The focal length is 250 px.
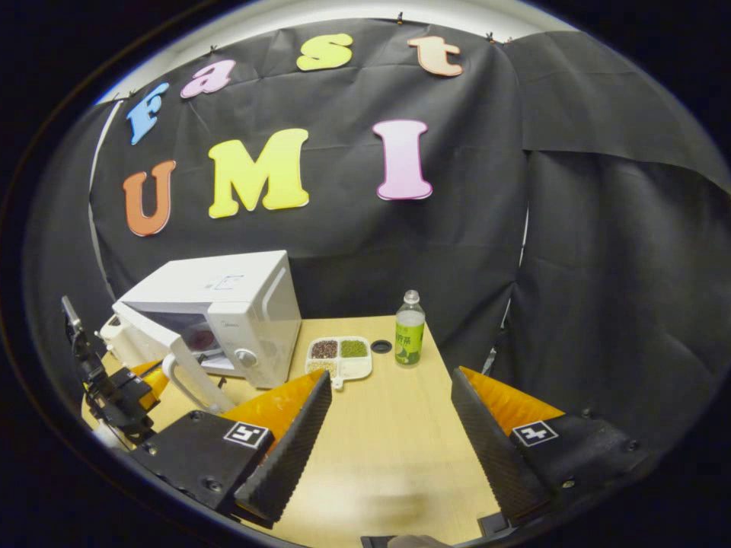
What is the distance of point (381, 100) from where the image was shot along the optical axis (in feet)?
1.96

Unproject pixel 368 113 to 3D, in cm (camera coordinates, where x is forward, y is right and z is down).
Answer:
(62.1, -0.1, -58.2)

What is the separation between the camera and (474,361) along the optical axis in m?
1.06

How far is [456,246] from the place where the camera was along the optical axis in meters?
0.78

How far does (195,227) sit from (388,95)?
0.81 m

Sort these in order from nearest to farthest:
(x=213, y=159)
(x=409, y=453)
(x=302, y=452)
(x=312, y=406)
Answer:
(x=302, y=452)
(x=312, y=406)
(x=409, y=453)
(x=213, y=159)

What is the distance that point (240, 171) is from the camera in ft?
2.18

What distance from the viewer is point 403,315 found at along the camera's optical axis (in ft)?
1.57

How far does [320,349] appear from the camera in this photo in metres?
0.60

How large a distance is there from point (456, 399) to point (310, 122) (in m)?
0.86

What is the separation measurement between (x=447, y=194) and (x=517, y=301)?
53.6cm

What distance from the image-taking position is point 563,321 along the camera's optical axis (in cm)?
55.5

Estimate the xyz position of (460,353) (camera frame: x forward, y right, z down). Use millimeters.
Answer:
(1016, 436, 420)

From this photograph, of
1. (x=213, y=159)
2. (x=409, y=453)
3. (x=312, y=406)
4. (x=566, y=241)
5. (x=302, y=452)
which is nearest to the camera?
(x=302, y=452)

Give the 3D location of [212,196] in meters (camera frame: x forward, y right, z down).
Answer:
(0.663, -0.521, -0.295)

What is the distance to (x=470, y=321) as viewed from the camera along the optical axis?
0.93 metres

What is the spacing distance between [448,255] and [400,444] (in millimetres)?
668

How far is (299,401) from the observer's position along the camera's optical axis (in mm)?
103

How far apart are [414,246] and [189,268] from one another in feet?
2.28

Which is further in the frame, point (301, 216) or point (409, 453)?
point (301, 216)

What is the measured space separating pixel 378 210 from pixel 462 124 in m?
0.45

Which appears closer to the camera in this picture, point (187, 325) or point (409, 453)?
point (409, 453)

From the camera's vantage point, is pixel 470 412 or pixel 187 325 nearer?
pixel 470 412
